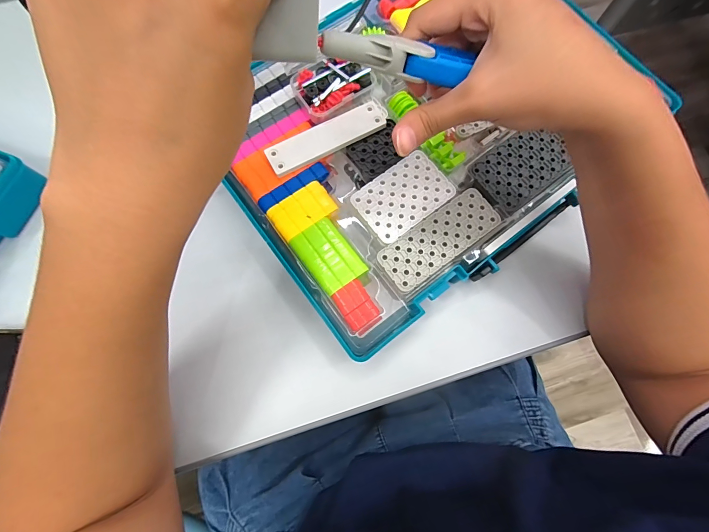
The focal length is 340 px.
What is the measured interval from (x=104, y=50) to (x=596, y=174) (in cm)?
24.6

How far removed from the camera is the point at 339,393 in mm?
283

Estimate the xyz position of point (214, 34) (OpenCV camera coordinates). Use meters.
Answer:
(-0.048, -0.079, 0.117)

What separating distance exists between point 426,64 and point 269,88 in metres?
0.167

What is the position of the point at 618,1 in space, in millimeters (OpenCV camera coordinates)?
(623, -624, 810)

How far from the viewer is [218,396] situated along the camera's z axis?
279mm

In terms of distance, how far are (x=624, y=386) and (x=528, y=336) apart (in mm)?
79

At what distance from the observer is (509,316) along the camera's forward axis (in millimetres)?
295

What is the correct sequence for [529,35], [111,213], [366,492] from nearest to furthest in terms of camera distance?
1. [111,213]
2. [529,35]
3. [366,492]

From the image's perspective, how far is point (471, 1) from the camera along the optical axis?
17.2cm

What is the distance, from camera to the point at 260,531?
38.6 centimetres

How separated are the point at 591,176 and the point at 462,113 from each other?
3.77 inches

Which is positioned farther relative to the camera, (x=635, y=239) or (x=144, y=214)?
(x=635, y=239)

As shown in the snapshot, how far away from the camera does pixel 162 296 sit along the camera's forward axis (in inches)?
6.51

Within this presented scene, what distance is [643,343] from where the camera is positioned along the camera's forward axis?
0.788ft

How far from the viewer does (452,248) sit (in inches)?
10.56

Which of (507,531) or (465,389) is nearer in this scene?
(507,531)

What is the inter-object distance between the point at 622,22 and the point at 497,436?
3.326 feet

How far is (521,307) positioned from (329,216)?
0.601ft

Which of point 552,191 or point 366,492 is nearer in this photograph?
point 552,191

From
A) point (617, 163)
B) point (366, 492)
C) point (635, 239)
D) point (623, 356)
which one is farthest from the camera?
point (366, 492)

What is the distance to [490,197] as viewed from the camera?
278 mm

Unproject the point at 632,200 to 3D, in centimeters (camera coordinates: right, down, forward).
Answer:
(16.0, -3.8, 19.8)
